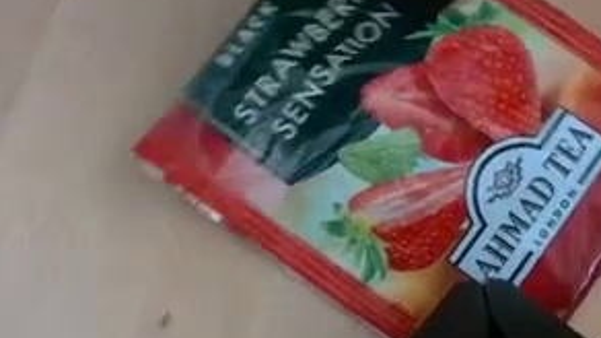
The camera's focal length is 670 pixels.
In this image, the depth of the red strawberry tea sachet at pixel [435, 130] is roughly 10.1cm.
Relative to the camera, the surface at [579, 275] sits at a depth of 9.4cm.
The red strawberry tea sachet at pixel [435, 130] and the surface at [357, 132] sit about 1.2cm from each other.
